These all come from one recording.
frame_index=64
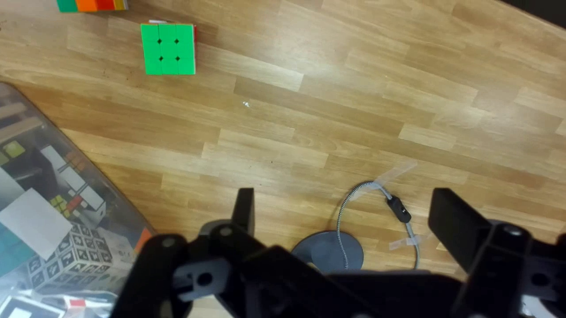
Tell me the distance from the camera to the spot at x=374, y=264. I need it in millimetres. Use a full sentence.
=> The spot at x=374, y=264 sits 654mm from the camera.
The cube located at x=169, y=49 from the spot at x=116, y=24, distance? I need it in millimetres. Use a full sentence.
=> The direct distance between the cube located at x=169, y=49 and the spot at x=116, y=24 works out to 94mm.
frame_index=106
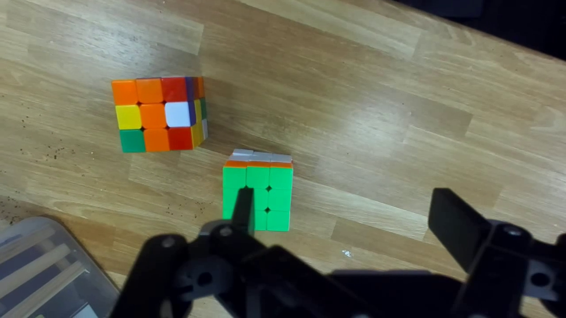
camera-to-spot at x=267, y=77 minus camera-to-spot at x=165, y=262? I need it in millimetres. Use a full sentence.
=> The spot at x=267, y=77 is more remote from the camera than the spot at x=165, y=262 by 198mm.
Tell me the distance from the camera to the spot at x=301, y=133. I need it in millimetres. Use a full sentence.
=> The estimated depth of the spot at x=301, y=133 from the camera is 310mm.
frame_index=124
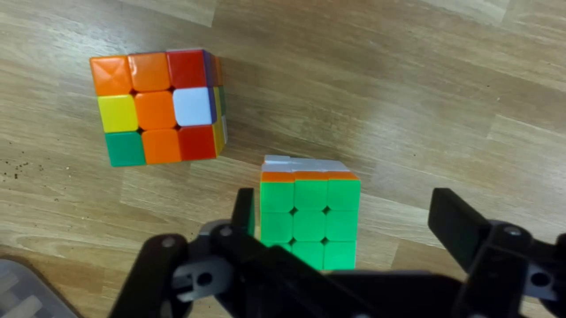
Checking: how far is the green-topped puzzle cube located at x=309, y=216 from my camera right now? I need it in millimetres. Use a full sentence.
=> The scene depth at the green-topped puzzle cube located at x=309, y=216 is 182mm.
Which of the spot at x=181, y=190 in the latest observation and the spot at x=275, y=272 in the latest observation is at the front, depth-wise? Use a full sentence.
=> Comparing how far the spot at x=181, y=190 in the latest observation and the spot at x=275, y=272 in the latest observation are from the camera, the nearer is the spot at x=275, y=272 in the latest observation.
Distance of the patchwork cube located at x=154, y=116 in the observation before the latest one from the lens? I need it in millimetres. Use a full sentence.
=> The scene depth at the patchwork cube located at x=154, y=116 in the observation before the latest one is 246mm.
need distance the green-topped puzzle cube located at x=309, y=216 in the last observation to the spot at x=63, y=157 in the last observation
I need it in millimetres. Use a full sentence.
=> As the crow flies, the green-topped puzzle cube located at x=309, y=216 in the last observation to the spot at x=63, y=157 in the last observation is 180mm.
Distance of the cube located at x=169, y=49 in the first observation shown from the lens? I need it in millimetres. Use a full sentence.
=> Measured from the camera, the cube located at x=169, y=49 in the first observation shown is 371mm away.
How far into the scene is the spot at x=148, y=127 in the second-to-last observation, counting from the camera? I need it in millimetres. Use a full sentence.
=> The scene depth at the spot at x=148, y=127 in the second-to-last observation is 248mm.
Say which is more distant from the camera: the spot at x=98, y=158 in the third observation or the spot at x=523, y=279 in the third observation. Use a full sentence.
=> From the camera's viewpoint, the farther of the spot at x=98, y=158 in the third observation and the spot at x=523, y=279 in the third observation is the spot at x=98, y=158 in the third observation.
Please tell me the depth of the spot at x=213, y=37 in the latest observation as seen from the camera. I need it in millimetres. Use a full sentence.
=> The spot at x=213, y=37 in the latest observation has a depth from the camera of 211mm.
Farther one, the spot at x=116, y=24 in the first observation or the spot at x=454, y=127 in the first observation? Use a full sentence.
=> Comparing the spot at x=454, y=127 in the first observation and the spot at x=116, y=24 in the first observation, the more distant object is the spot at x=454, y=127 in the first observation.
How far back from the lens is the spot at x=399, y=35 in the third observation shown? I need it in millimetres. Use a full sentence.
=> The distance between the lens and the spot at x=399, y=35 in the third observation shown is 215mm.
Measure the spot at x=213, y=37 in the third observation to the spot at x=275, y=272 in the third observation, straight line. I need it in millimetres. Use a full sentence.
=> The direct distance between the spot at x=213, y=37 in the third observation and the spot at x=275, y=272 in the third observation works out to 171mm.
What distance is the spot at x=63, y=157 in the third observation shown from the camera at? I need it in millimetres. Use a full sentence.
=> The distance between the camera and the spot at x=63, y=157 in the third observation shown comes out to 229mm.
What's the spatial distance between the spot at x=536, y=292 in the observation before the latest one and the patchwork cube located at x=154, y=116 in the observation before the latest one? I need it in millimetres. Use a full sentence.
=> The real-world distance between the spot at x=536, y=292 in the observation before the latest one and the patchwork cube located at x=154, y=116 in the observation before the latest one is approximately 242mm.
